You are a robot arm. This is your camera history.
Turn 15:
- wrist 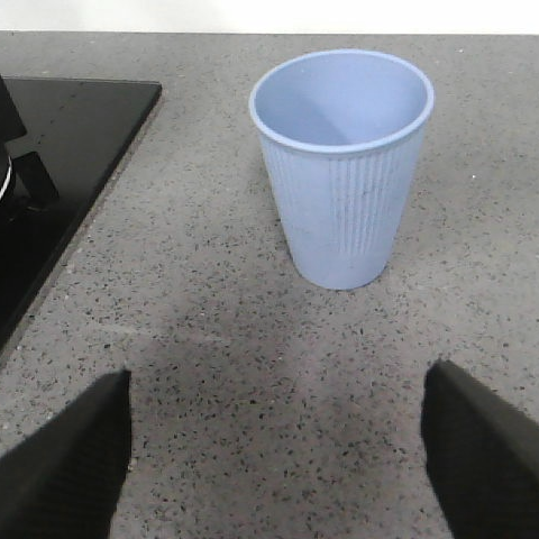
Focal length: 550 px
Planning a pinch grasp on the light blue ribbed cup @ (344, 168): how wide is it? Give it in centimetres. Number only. 7.4
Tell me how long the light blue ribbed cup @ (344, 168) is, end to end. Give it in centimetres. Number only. 11.6
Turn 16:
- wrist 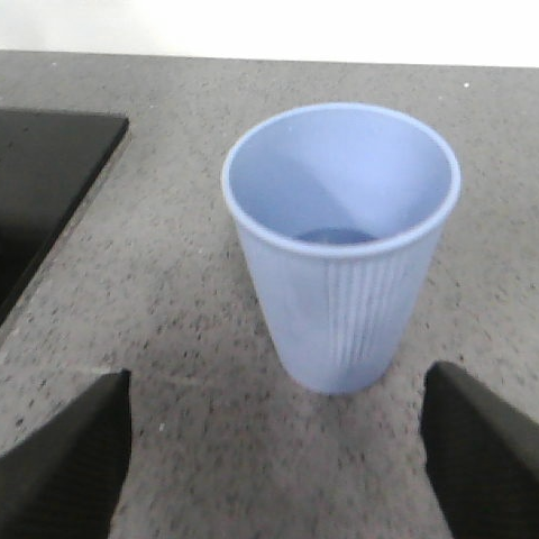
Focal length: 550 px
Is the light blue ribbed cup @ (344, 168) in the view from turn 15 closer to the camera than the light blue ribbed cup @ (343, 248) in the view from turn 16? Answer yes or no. No
